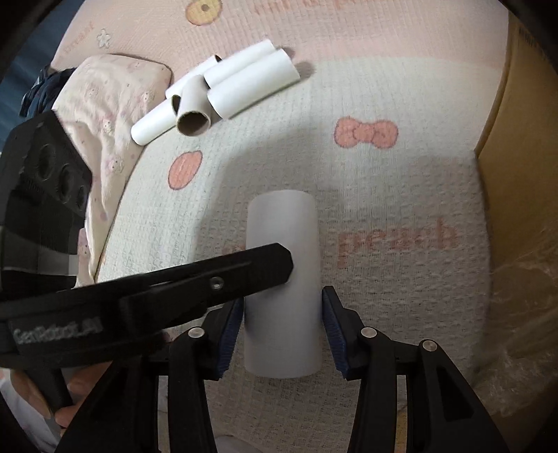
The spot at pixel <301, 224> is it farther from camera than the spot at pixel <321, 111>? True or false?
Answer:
false
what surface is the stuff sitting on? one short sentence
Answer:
It's a pale quilted fabric with pinkish prints and the word "peach" on it.
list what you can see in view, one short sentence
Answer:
There's a white cylinder by the gripper fingers, a group of white tubes behind it, a printed cushion, some dark cloth and a brown panel-like object on the right.
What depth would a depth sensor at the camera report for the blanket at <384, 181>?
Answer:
approx. 14.2 centimetres
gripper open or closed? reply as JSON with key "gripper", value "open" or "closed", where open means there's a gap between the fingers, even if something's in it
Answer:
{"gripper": "open"}
